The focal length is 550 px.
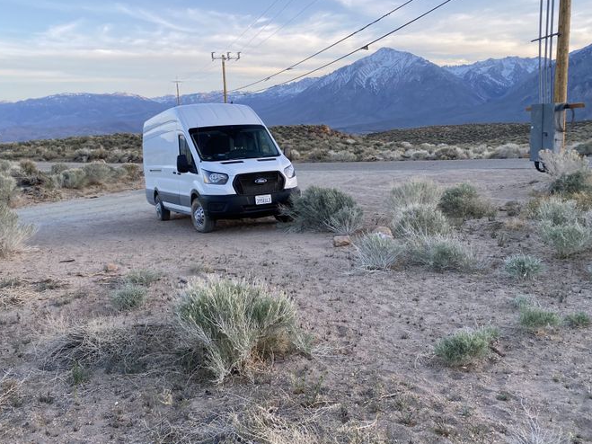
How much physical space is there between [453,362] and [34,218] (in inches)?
515

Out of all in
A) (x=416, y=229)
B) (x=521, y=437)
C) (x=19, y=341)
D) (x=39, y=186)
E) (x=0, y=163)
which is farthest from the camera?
(x=0, y=163)

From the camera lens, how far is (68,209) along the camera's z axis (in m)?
16.0

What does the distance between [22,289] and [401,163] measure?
2357 centimetres

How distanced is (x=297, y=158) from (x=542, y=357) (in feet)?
103

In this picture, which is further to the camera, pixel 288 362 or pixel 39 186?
pixel 39 186

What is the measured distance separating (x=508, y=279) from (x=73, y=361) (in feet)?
15.0

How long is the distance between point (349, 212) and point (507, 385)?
20.0ft

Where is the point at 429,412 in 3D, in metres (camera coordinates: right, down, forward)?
(0.80, 1.14, 3.33)

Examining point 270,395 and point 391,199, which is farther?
point 391,199

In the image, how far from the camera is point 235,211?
9.99m

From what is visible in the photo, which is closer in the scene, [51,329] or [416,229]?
[51,329]

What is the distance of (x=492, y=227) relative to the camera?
886 centimetres

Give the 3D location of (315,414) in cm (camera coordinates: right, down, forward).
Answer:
(11, 113, 324)

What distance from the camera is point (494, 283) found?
6078 millimetres

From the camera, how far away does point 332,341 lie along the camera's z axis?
4534mm

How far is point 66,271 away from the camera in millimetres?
7400

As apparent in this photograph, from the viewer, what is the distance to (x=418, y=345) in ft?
14.5

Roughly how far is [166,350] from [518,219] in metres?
6.77

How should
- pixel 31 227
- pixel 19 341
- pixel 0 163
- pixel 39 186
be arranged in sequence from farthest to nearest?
pixel 0 163 > pixel 39 186 > pixel 31 227 > pixel 19 341

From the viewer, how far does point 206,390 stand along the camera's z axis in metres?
3.70

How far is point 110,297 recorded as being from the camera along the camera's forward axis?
5.61 metres

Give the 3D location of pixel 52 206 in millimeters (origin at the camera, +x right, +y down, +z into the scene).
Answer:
(-7927, -512, 17458)
